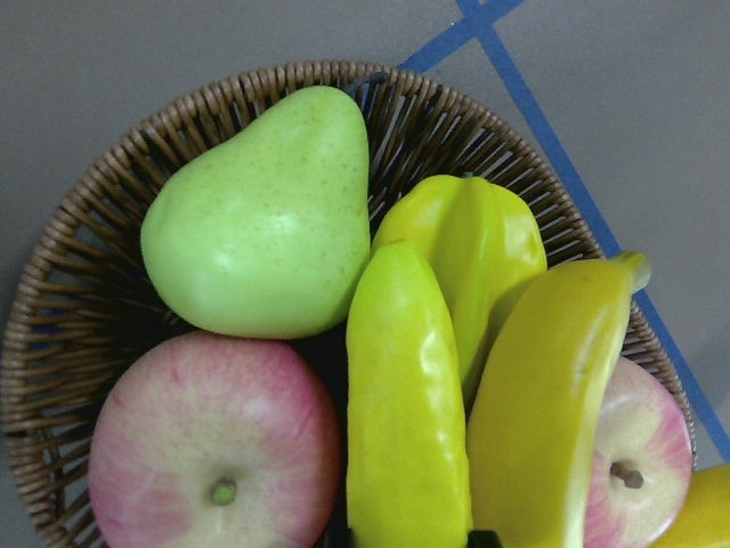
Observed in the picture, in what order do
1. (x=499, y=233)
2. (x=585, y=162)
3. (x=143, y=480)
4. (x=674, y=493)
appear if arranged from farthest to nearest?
(x=585, y=162) → (x=674, y=493) → (x=499, y=233) → (x=143, y=480)

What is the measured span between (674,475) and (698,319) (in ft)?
0.45

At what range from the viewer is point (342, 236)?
164mm

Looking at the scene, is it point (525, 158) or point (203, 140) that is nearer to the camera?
point (203, 140)

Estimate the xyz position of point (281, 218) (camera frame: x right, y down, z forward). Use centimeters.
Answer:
(-2.4, -1.6, 15.3)

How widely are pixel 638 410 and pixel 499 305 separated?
7.0 cm

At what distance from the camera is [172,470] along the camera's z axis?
146 mm

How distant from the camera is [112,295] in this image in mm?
194

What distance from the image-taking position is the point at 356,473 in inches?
5.79

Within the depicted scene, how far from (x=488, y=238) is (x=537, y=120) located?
0.12 meters

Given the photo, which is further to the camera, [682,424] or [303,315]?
[682,424]

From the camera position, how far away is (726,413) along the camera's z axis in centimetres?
31.0

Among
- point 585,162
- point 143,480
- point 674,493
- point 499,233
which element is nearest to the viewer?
point 143,480

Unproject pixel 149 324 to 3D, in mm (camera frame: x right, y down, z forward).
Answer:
(-84, 21, 206)

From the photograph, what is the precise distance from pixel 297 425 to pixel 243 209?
0.213 feet

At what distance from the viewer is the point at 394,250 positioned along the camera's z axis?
0.520 ft

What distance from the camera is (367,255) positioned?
0.17 meters

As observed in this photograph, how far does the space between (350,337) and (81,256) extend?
9.7 cm

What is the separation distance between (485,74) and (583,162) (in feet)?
0.23

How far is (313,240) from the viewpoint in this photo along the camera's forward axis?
0.16 metres

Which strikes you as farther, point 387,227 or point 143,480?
point 387,227

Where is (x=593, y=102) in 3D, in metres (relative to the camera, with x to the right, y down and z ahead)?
(0.116, -0.087, 0.268)

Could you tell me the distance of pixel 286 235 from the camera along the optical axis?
15.3 centimetres
